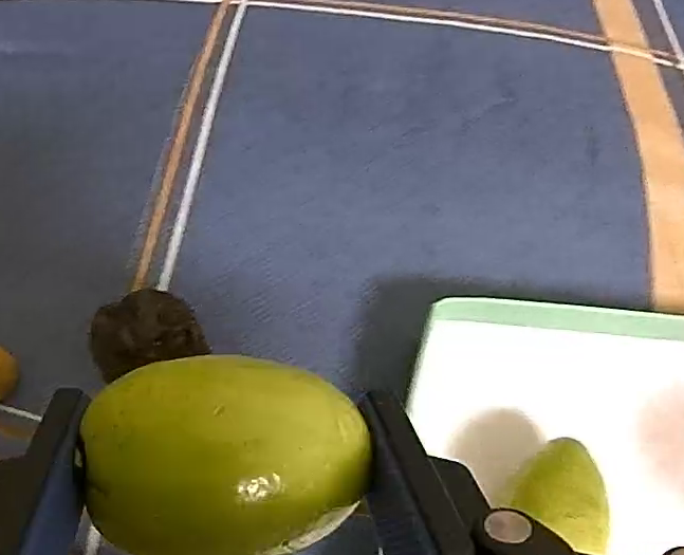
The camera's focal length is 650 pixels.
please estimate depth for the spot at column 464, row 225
about 25.4 cm
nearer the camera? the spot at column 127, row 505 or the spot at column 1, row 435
the spot at column 127, row 505
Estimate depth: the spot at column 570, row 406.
about 22.2 cm
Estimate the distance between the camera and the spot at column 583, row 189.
about 26.3 cm
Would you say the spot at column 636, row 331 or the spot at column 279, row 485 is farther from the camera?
the spot at column 636, row 331
